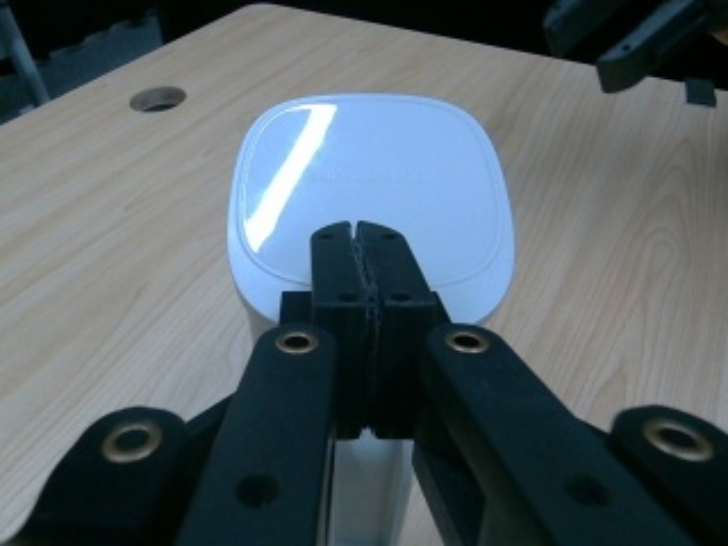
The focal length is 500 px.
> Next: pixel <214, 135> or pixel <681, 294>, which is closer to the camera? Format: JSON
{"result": "pixel <681, 294>"}
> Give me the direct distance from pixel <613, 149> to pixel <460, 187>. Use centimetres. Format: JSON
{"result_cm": 30.4}
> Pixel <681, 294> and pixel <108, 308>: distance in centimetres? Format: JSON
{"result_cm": 30.7}
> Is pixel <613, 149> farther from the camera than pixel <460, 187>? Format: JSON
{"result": true}
